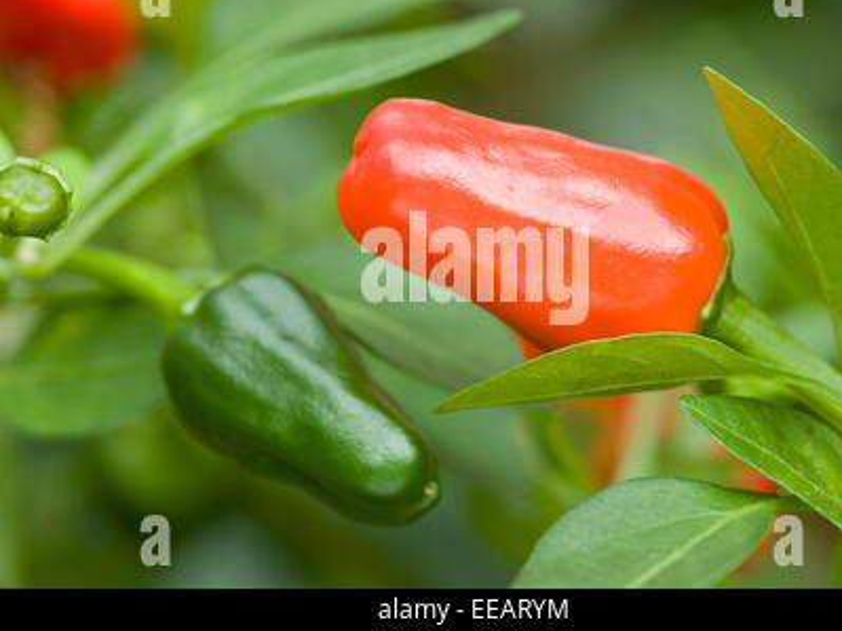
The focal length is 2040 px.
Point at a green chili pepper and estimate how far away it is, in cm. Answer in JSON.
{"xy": [296, 399], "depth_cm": 24.0}
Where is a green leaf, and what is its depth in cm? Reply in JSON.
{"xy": [260, 100], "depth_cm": 25.5}
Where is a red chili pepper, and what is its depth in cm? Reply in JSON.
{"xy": [541, 193], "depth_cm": 22.6}
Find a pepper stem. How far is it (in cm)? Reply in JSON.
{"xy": [809, 378], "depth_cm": 23.0}
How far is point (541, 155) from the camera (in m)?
0.230
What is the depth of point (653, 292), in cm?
22.8
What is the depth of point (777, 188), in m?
0.233
